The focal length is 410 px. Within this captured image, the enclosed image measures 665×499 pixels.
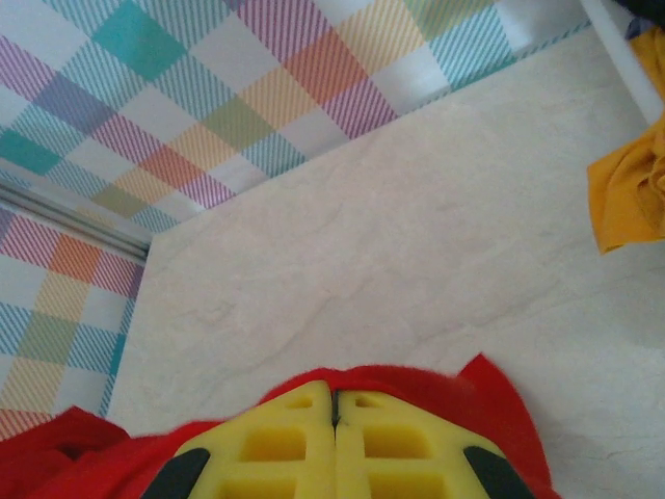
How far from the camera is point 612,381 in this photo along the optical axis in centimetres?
33.5

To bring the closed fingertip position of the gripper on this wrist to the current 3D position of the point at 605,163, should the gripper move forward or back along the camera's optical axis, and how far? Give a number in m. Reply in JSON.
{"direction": "forward", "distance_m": 0.196}

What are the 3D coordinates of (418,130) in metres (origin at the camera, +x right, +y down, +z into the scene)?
(0.129, -0.172, 0.582)

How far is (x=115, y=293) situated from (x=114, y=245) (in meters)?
0.109

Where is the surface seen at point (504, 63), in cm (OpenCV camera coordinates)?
(23.9, -25.2, 54.7)

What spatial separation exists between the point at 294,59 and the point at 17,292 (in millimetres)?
662

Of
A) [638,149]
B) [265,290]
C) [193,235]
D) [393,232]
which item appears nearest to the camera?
[638,149]

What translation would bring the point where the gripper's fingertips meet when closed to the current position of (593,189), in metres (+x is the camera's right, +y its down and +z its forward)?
(0.190, -0.079, 0.198)

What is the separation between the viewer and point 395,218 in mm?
542

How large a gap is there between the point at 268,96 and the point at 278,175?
0.556ft

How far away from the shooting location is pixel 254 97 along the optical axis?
1.983 feet

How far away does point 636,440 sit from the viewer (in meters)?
0.312

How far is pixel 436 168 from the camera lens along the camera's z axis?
53.4cm

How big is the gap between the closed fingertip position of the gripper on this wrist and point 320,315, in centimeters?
46.0

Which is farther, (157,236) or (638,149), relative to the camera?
(157,236)

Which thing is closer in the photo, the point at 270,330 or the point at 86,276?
the point at 270,330

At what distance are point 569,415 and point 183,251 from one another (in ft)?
2.345

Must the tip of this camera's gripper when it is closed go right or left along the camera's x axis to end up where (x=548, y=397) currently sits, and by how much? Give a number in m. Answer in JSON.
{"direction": "right", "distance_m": 0.193}

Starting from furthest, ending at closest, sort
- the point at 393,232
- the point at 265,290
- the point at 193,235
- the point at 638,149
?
the point at 193,235
the point at 265,290
the point at 393,232
the point at 638,149

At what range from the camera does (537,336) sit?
382 mm

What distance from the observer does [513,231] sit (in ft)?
1.438

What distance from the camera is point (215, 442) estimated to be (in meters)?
0.065

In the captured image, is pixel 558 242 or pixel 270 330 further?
pixel 270 330

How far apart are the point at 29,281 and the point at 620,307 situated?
0.930 metres

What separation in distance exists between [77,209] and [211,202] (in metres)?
0.291

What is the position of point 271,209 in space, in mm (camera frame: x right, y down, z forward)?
(-97, -72, 713)

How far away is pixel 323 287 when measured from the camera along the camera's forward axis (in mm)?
568
